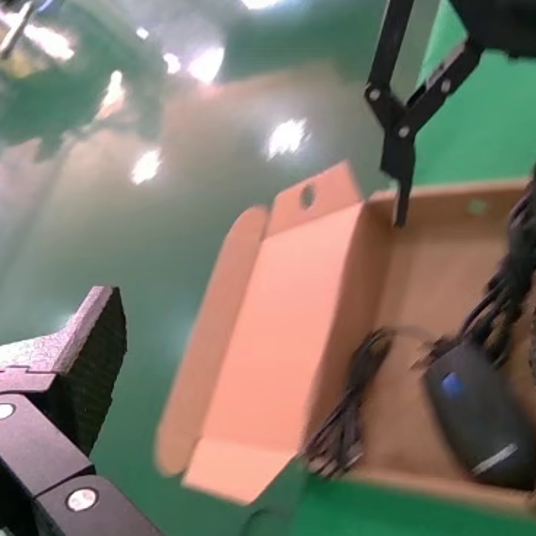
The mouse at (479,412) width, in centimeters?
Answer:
About 5.5 centimeters, judging by the image.
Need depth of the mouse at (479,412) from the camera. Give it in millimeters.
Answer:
425 millimeters from the camera.
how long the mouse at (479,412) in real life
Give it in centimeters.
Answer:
It's about 10.2 centimeters long.
